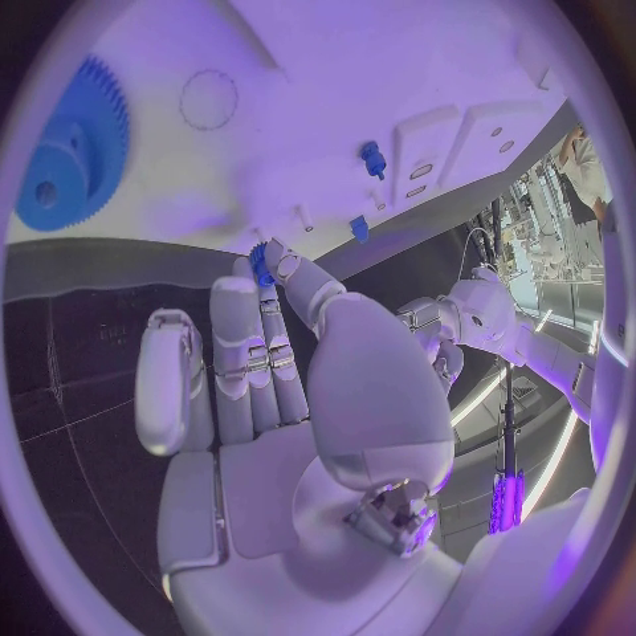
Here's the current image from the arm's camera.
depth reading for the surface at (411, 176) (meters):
0.134
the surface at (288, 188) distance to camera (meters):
0.120
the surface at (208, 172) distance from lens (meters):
0.076
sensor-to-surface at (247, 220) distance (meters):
0.135
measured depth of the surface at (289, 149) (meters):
0.086
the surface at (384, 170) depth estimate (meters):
0.131
